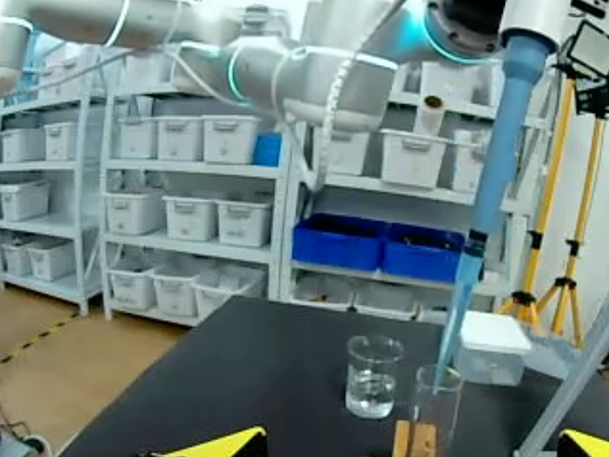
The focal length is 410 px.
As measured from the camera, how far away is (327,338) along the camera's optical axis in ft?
2.118

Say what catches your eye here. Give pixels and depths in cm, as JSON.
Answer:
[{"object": "pipette", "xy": [525, 16], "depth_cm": 11.9}, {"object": "tube", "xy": [431, 421], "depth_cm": 14.7}]

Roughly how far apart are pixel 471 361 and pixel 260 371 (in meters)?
0.298

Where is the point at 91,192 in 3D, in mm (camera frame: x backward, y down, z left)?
(-2708, -315, 1599)

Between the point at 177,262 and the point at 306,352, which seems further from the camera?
the point at 177,262

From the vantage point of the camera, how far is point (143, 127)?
7.046 ft

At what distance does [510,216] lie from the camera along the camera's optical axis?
6.925 ft

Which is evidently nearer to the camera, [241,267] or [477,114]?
[477,114]

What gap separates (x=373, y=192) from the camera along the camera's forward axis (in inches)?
94.05

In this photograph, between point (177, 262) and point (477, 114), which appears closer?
point (477, 114)

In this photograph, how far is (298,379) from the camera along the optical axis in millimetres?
517

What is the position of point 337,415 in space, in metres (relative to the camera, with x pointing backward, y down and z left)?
(-0.439, 0.217, -0.031)

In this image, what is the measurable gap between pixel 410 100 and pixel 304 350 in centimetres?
143.9

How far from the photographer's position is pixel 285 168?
6.344ft

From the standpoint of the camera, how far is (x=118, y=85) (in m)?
2.158

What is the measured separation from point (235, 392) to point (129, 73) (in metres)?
2.188

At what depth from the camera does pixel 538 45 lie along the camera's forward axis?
12.2cm

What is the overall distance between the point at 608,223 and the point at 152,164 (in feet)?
8.817
